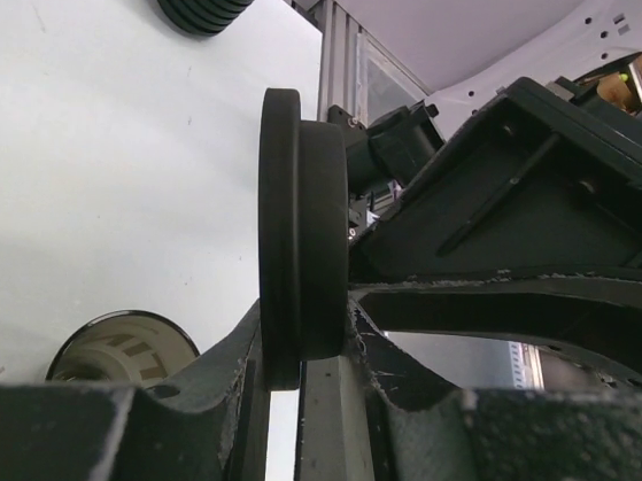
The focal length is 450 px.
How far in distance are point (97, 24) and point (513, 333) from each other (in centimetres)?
41.8

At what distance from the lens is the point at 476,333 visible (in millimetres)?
177

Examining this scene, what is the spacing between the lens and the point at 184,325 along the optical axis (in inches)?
14.44

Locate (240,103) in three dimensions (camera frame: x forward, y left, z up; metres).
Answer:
(0.491, 0.088, 0.149)

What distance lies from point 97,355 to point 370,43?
2.114 ft

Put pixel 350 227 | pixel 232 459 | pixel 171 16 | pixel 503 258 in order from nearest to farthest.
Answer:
1. pixel 232 459
2. pixel 503 258
3. pixel 171 16
4. pixel 350 227

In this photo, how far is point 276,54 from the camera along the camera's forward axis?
561 millimetres

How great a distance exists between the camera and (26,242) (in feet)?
0.99

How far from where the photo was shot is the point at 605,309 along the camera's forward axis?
0.17m

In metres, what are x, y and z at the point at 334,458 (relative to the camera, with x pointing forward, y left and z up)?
(0.432, -0.013, -0.214)

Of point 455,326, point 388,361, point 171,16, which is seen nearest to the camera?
point 388,361

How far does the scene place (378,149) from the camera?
1.621ft

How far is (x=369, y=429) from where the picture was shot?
6.9 centimetres

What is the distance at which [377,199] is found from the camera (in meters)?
0.59

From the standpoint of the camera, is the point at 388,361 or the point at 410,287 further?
the point at 410,287

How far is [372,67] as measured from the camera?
2.388ft

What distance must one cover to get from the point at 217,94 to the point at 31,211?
229 millimetres

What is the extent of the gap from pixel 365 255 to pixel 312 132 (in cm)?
5.4

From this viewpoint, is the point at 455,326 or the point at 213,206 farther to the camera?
the point at 213,206

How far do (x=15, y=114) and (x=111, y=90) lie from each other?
84 mm

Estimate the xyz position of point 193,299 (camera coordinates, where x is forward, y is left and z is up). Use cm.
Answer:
(38.0, 10.9, -5.0)

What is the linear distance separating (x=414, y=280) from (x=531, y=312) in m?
0.06

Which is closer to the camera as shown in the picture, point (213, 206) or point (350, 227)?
point (213, 206)
